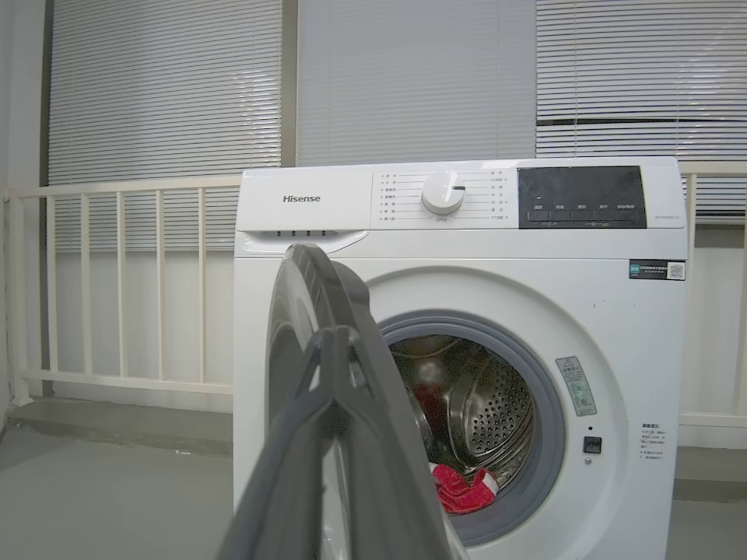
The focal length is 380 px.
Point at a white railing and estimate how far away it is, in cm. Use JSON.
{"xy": [697, 169], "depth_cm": 93.9}
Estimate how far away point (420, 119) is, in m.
1.16
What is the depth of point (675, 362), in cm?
44.5
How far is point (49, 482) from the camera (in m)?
1.05
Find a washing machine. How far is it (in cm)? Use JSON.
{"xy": [513, 255], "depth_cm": 48.2}
